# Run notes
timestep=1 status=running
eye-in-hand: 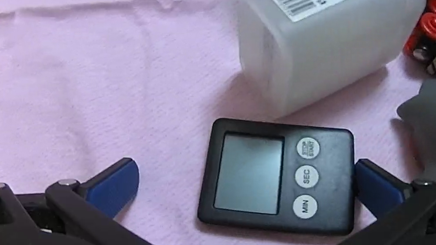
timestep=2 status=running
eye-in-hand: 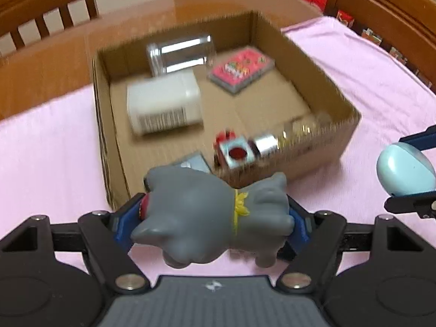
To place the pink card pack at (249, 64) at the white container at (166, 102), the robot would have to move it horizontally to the left in the image.
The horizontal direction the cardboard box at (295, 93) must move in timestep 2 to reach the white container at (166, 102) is left.
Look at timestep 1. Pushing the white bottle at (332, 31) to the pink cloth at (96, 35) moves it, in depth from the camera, farther
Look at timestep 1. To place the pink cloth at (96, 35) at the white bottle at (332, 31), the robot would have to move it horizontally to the right in the image.
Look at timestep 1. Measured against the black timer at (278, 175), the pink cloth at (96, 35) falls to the left in the image.
